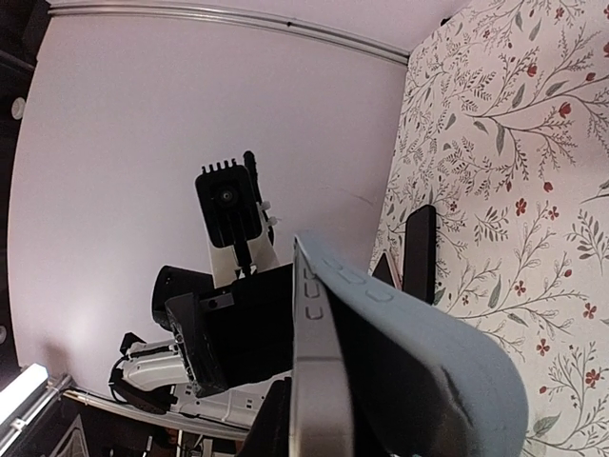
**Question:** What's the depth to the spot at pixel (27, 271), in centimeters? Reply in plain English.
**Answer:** The spot at pixel (27, 271) lies at roughly 63.6 centimeters from the camera.

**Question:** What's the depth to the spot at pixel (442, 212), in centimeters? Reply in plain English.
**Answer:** The spot at pixel (442, 212) lies at roughly 42.1 centimeters from the camera.

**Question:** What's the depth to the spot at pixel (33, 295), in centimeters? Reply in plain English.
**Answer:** The spot at pixel (33, 295) lies at roughly 64.6 centimeters from the camera.

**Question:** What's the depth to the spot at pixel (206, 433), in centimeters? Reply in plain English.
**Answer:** The spot at pixel (206, 433) lies at roughly 72.6 centimeters from the camera.

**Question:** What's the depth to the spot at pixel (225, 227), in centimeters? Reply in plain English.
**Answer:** The spot at pixel (225, 227) lies at roughly 20.6 centimeters from the camera.

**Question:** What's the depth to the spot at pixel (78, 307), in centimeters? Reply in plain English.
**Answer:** The spot at pixel (78, 307) lies at roughly 66.8 centimeters from the camera.

